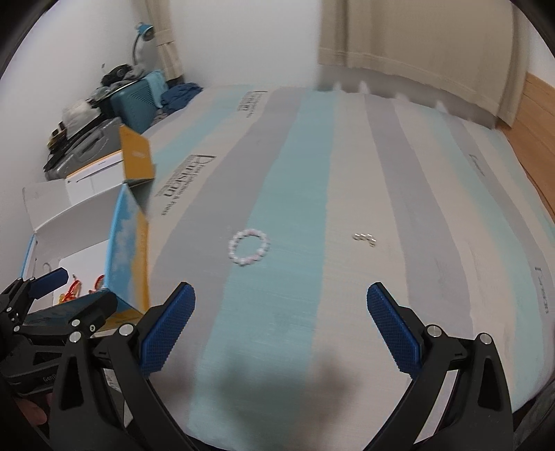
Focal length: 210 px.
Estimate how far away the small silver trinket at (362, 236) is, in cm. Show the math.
Real span ≈ 4.4 cm
Endpoints: (354, 233), (376, 243)
Span in pixels = sqrt((376 - 354)^2 + (243 - 233)^2) = 24 px
Depth = focal length * real span / span in pixels = 210 * 4.4 / 24 = 38.5 cm
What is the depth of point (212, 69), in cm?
95.1
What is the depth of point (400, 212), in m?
0.415
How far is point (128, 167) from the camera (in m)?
0.340
